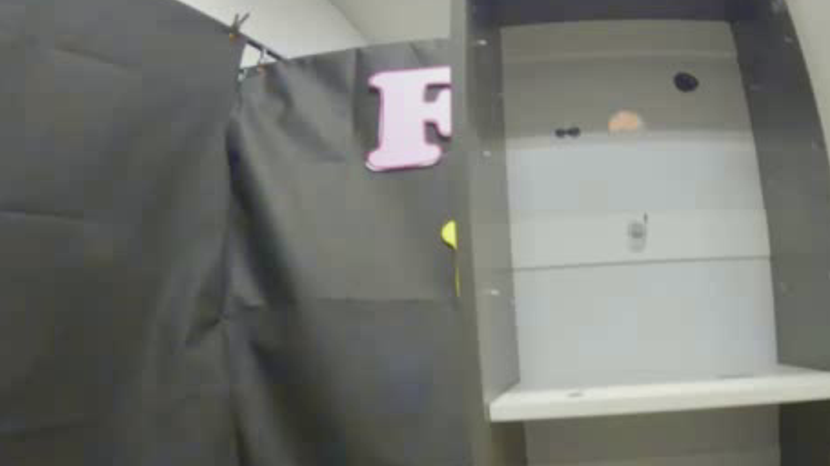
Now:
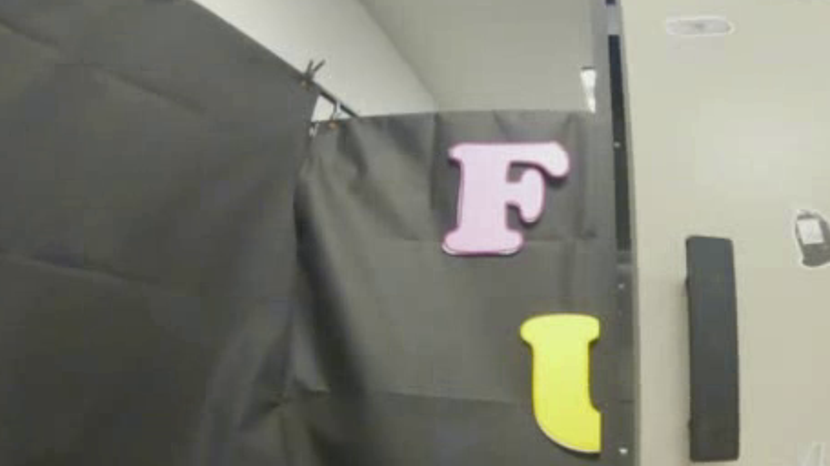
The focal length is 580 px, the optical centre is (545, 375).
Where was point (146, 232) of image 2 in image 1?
[88, 173]
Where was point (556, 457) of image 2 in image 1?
hidden
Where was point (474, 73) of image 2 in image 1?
[395, 7]
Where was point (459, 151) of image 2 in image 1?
[379, 80]
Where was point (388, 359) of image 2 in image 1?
[319, 272]
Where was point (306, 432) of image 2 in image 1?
[247, 344]
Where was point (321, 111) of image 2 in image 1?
[248, 58]
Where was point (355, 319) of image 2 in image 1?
[287, 238]
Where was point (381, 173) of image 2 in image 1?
[306, 106]
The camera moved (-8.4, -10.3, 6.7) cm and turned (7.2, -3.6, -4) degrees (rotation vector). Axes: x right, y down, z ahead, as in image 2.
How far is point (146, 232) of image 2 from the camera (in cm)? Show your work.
Same point in image 1: (88, 173)
Lens distortion: too large to triangulate
Depth by eye ≈ 85.2 cm
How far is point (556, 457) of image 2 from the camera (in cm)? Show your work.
Same point in image 1: hidden, so can't triangulate
Depth by eye ≈ 121.2 cm
